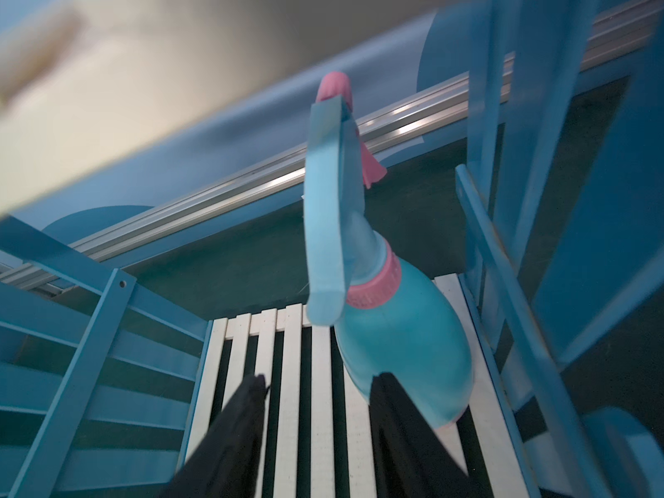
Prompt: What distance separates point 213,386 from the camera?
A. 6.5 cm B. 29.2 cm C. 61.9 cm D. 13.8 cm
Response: B. 29.2 cm

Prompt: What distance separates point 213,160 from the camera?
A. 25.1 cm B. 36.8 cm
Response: B. 36.8 cm

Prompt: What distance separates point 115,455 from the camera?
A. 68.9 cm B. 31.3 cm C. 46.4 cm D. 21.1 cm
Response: D. 21.1 cm

